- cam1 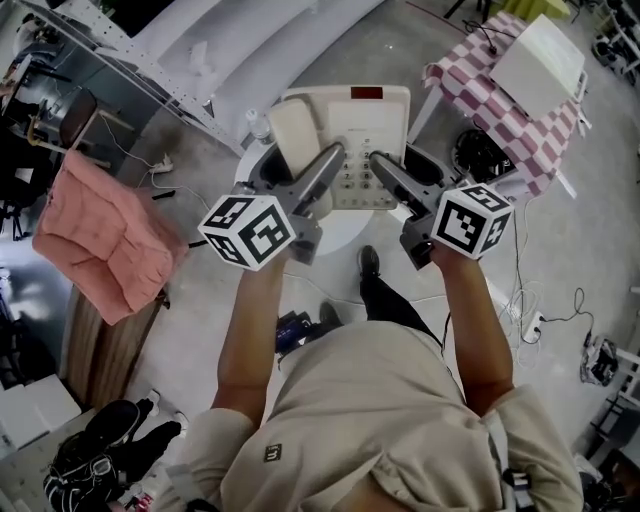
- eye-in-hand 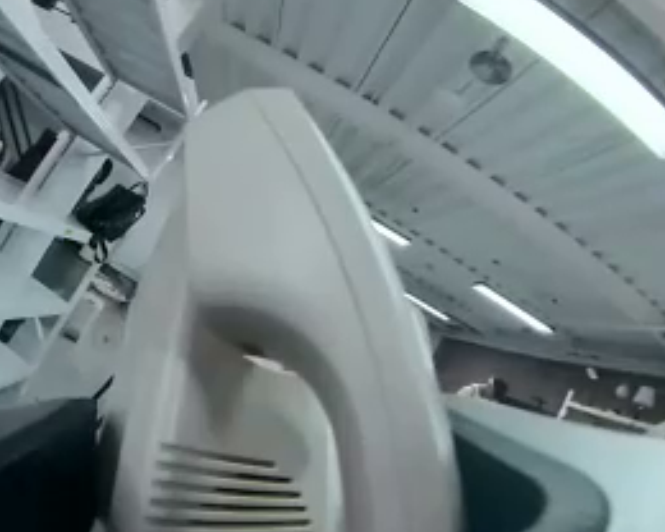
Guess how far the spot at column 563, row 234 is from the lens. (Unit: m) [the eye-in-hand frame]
~3.23 m
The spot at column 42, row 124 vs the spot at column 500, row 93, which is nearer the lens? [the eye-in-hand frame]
the spot at column 500, row 93
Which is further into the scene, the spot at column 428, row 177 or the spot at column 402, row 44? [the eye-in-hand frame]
the spot at column 428, row 177
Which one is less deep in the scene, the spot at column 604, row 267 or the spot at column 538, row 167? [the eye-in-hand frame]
the spot at column 538, row 167
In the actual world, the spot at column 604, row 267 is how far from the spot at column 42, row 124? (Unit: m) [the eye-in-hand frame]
~6.51 m
